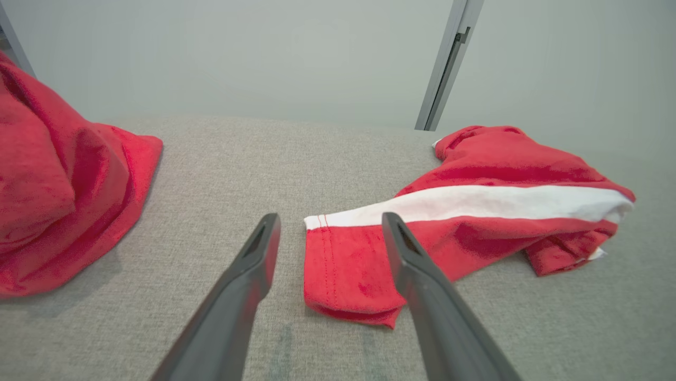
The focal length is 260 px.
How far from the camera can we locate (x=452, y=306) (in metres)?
0.065

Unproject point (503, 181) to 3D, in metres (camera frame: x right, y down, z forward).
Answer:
(0.142, -0.018, 0.217)

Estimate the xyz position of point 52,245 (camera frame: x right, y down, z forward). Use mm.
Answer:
(-175, 26, 149)

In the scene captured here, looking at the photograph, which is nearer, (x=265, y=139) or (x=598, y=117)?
(x=265, y=139)

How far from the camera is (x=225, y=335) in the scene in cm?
6.3

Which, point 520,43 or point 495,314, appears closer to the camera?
point 495,314

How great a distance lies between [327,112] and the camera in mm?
683

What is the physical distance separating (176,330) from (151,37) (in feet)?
2.234

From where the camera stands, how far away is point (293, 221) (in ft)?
0.706

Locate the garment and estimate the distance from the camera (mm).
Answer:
(475, 201), 188 mm

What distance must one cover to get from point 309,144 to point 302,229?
0.507 ft

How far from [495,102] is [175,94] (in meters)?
0.844

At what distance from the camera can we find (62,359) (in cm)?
12.8

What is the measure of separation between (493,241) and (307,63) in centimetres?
58.4

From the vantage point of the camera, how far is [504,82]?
66.5cm

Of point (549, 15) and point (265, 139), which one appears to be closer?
point (265, 139)

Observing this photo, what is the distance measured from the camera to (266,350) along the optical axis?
0.143 m

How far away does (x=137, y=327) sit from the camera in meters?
0.144
